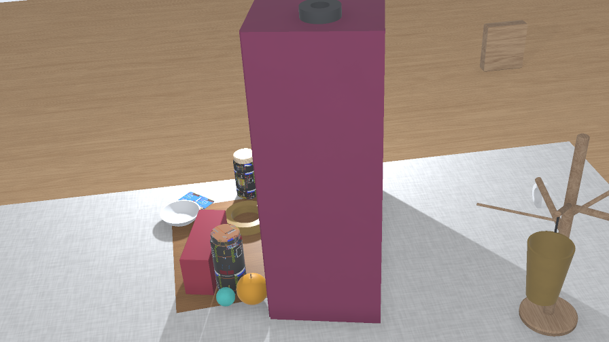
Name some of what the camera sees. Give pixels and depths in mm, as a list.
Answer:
- card (198, 199): 1763 mm
- block (200, 254): 1424 mm
- jar (244, 174): 1706 mm
- cup (545, 269): 1100 mm

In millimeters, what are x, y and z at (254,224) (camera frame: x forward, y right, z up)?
(1622, -119, -129)

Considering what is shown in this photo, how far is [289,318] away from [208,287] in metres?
0.191

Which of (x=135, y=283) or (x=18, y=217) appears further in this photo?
(x=18, y=217)

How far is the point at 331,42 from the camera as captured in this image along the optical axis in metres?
1.051

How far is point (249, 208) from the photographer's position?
170.0 centimetres

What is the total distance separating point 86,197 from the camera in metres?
1.798

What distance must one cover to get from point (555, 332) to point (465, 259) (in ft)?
0.877

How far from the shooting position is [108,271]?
1541 mm

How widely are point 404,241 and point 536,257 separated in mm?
502

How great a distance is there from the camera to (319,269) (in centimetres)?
130.4

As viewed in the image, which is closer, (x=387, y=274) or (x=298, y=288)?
(x=298, y=288)

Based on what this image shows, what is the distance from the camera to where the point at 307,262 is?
129.9 cm

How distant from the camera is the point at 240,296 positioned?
4.601 ft

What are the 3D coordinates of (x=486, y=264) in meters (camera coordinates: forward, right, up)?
(1.498, 0.400, -0.207)

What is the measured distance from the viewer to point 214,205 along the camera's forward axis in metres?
1.737

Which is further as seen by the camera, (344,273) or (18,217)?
(18,217)

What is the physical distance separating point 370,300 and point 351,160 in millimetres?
326
